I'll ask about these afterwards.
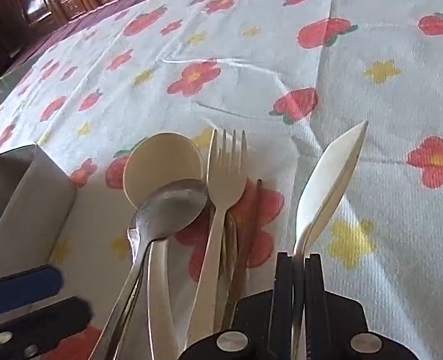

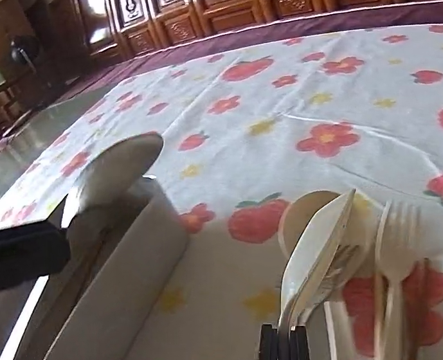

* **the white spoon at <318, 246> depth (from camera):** 136 millimeters
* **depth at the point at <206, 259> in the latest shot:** 286 millimeters
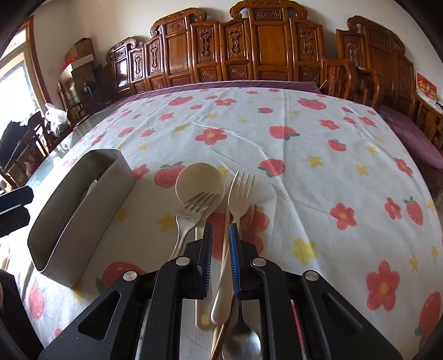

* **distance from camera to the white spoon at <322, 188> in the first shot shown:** 135 millimeters
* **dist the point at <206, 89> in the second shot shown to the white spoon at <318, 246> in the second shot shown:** 473 millimeters
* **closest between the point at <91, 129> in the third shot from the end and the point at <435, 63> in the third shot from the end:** the point at <435, 63> in the third shot from the end
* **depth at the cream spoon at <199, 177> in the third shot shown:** 193 millimeters
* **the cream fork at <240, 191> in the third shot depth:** 186 millimeters
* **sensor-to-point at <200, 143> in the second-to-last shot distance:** 442 millimeters
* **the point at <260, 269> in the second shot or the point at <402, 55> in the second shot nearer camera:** the point at <260, 269> in the second shot
